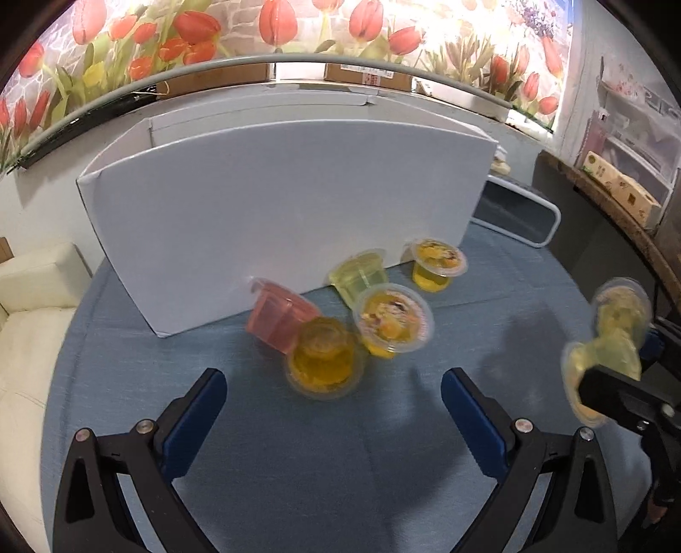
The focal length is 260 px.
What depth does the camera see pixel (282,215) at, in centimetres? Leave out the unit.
13.2
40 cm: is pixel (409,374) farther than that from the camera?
no
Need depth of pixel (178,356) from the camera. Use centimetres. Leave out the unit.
14.4
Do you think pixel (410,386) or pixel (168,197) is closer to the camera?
pixel (168,197)
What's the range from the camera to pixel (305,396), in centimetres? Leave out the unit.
13.9
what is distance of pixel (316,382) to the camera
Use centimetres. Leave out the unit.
13.9
